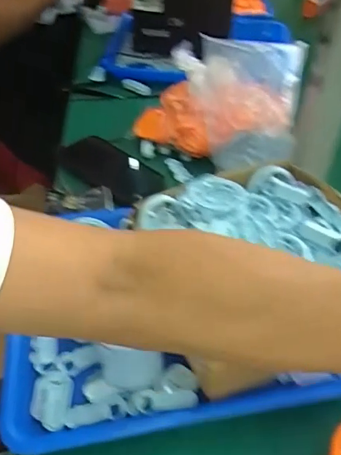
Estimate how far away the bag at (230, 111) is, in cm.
60.0
